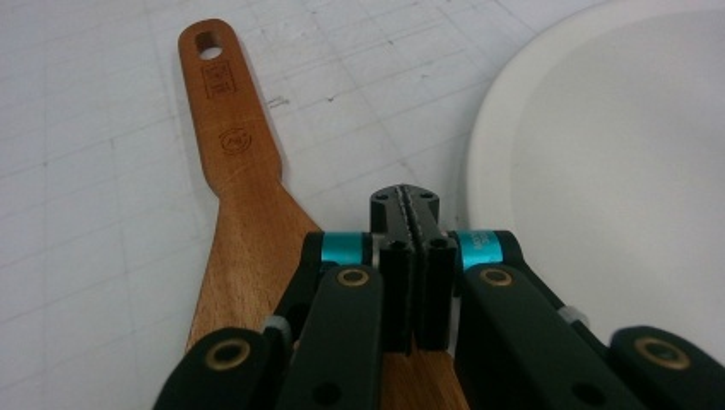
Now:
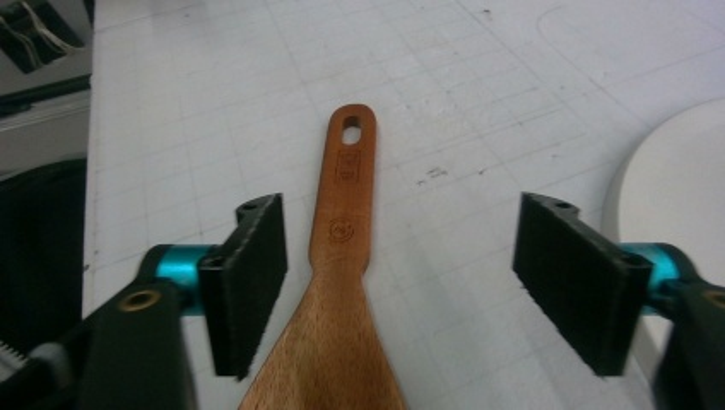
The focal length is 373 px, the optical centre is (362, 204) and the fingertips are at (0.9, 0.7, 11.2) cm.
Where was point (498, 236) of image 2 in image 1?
[350, 165]
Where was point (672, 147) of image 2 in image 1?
[553, 54]
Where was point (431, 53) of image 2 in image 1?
out of view
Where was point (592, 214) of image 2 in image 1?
[456, 140]
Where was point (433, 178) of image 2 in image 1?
[272, 108]
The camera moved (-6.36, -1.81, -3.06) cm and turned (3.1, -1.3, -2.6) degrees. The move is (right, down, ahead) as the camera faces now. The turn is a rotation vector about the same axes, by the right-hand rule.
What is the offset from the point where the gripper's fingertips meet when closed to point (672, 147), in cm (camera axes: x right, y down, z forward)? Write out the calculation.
In image 1: (553, 54)
Lens distortion: small
With the camera's turn undone = (553, 54) rotated by (-3.1, 1.3, 2.6) degrees = (566, 84)
Disparity in x = 566 - 672 = -106 px
Pixels from centre = 566 - 362 = 204 px
Depth = (focal length * move right - pixels from centre * move ahead) / disparity = (373 * (-6.36) - 204 * (-3.06)) / (-106) = (-2372.28 - (-624.24)) / (-106) = -1748.04 / (-106) = 16.5 cm
Right of the camera ~ 13.9 cm
Down from the camera ~ -2.5 cm
From the fingertips = (right, down, depth) - fingertips = (13.9, -2.5, 16.5) - (0.9, 0.7, 11.2) = (13.0, -3.2, 5.3) cm
Between the fingers? no
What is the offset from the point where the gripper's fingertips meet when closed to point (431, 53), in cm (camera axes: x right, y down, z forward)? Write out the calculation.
In image 1: out of view, so can't triangulate
Depth ~ 23.0 cm
Right of the camera = (x - centre x) * depth / focal length = (431 - 362) * 23.0 / 373 = 4.3 cm
Down from the camera = (y - centre y) * depth / focal length = (53 - 204) * 23.0 / 373 = -9.3 cm
From the fingertips = (right, down, depth) - fingertips = (4.3, -9.3, 23.0) - (0.9, 0.7, 11.2) = (3.4, -10.0, 11.8) cm
Between the fingers? no
